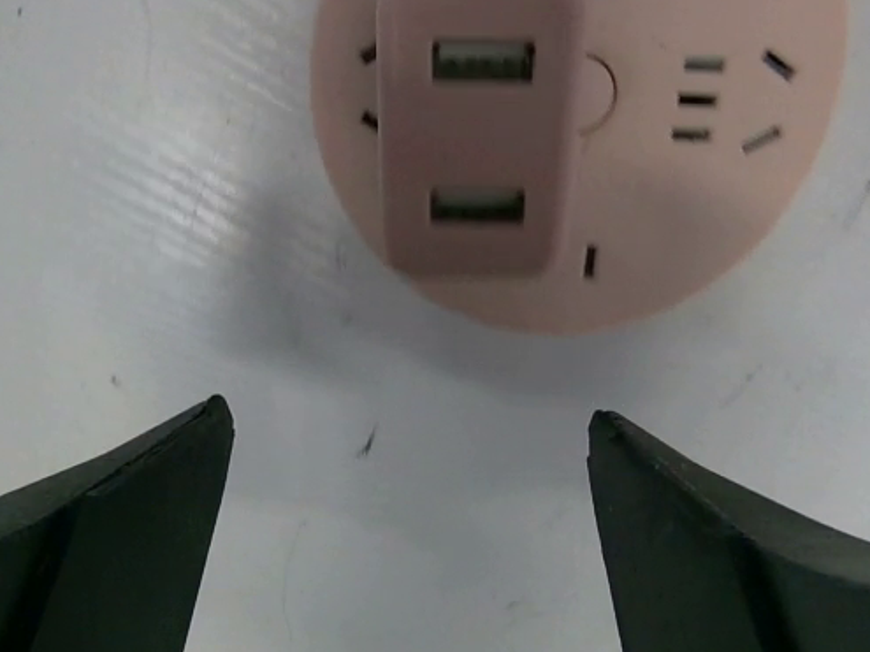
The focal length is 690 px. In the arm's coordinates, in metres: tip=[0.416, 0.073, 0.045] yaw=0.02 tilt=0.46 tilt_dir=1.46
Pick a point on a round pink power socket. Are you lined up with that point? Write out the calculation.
Round pink power socket: at (714, 46)
Going straight down, the gripper lands at: (407, 351)
Offset right in the picture: about 0.058 m
Offset up in the picture: about 0.076 m
Picture right, in the arm's axes = (cos(yaw), sin(yaw)) = (cos(0.02), sin(0.02)) = (1.000, 0.020)
Picture up, in the arm's axes = (-sin(yaw), cos(yaw)) = (-0.020, 1.000)
Move = offset right * picture right + offset up * picture up = 0.058 * (1.000, 0.020) + 0.076 * (-0.020, 1.000) = (0.056, 0.077) m
New position = tip + move = (0.416, 0.073) + (0.056, 0.077) = (0.472, 0.150) m
Distance to move = sqrt(0.056^2 + 0.077^2) = 0.095 m
Lined up (within 0.02 m)? 0.095 >= 0.02, so no
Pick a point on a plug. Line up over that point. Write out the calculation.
Plug: at (480, 36)
Going straight down, the gripper lands at: (407, 351)
Offset right in the picture: about 0.010 m
Offset up in the picture: about 0.077 m
Picture right, in the arm's axes = (cos(yaw), sin(yaw)) = (cos(0.02), sin(0.02)) = (1.000, 0.020)
Picture up, in the arm's axes = (-sin(yaw), cos(yaw)) = (-0.020, 1.000)
Move = offset right * picture right + offset up * picture up = 0.010 * (1.000, 0.020) + 0.077 * (-0.020, 1.000) = (0.008, 0.077) m
New position = tip + move = (0.416, 0.073) + (0.008, 0.077) = (0.424, 0.150) m
Distance to move = sqrt(0.008^2 + 0.077^2) = 0.077 m
Lined up already (within 0.02 m)? 0.077 >= 0.02, so no
